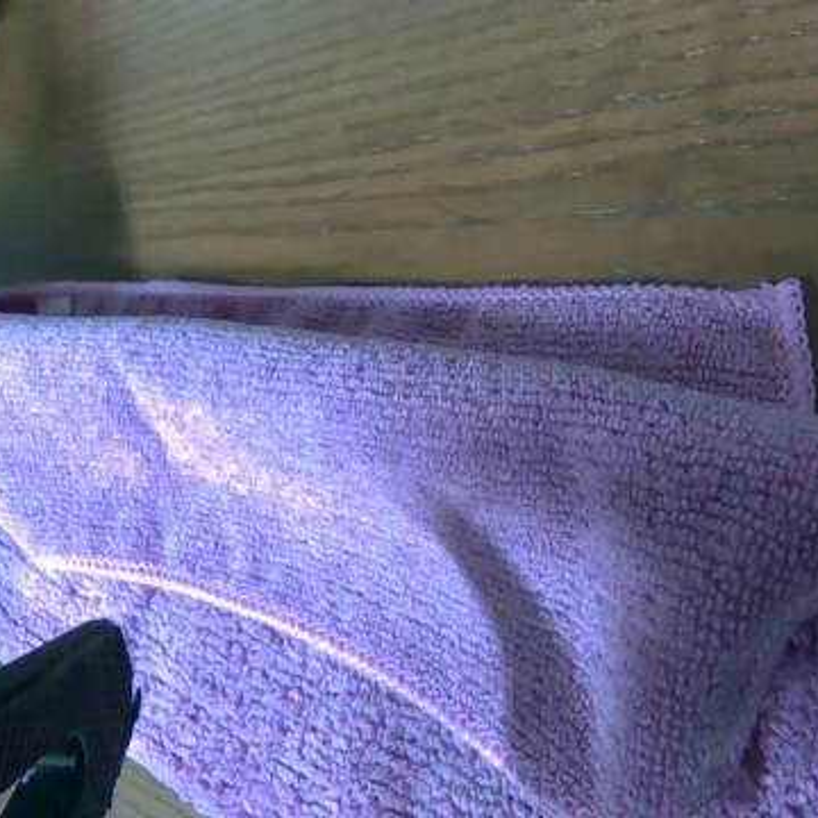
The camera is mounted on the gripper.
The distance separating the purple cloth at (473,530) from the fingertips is 0.026 m.
